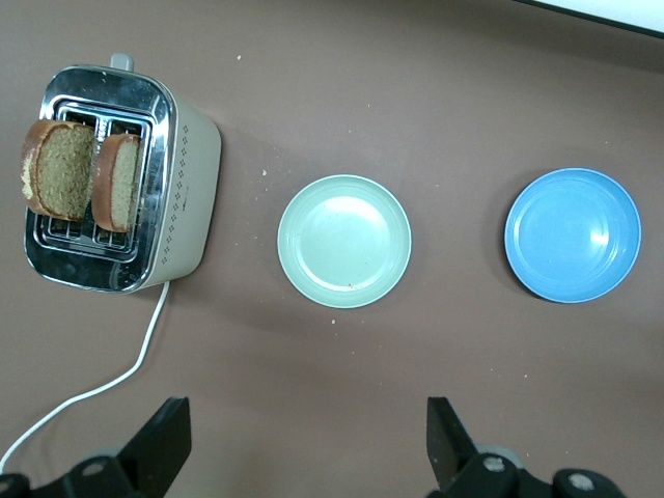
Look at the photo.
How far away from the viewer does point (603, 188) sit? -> 59.4 centimetres
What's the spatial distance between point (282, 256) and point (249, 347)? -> 15.8 centimetres
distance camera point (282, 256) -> 60.5 centimetres
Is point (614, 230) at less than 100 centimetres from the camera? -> Yep
